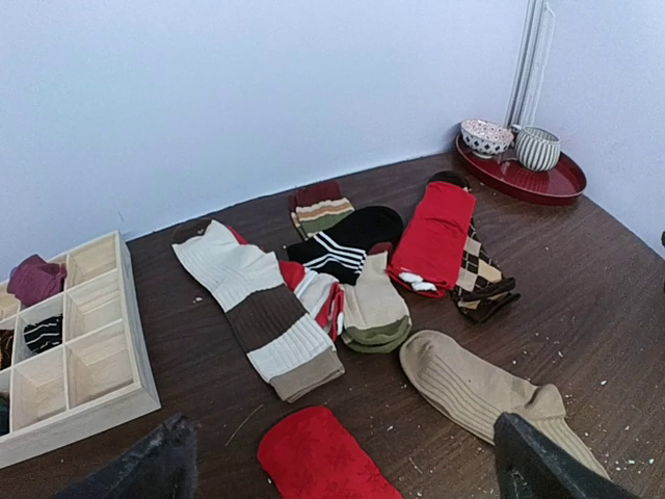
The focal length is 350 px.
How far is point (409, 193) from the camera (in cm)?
58.3
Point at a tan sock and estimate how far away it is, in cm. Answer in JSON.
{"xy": [462, 385], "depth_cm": 31.9}
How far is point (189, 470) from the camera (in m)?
0.086
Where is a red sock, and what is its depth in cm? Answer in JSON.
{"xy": [430, 250], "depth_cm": 44.8}
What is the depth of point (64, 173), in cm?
38.5
